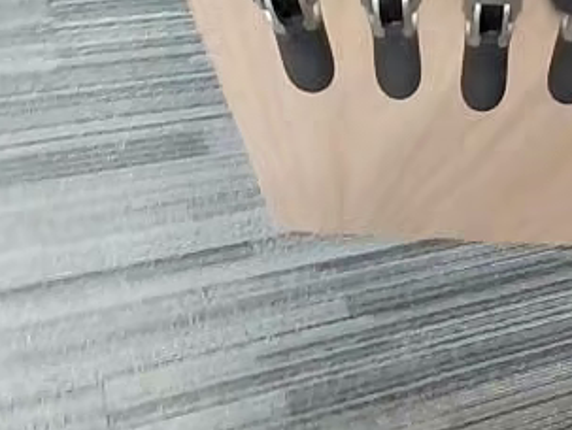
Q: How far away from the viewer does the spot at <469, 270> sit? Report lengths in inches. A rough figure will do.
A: 24
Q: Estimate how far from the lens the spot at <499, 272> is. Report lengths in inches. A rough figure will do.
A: 24
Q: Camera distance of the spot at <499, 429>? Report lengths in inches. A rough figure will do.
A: 22
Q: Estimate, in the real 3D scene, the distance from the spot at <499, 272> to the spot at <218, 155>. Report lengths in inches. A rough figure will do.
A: 13
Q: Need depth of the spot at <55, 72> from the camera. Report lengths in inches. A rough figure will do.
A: 28
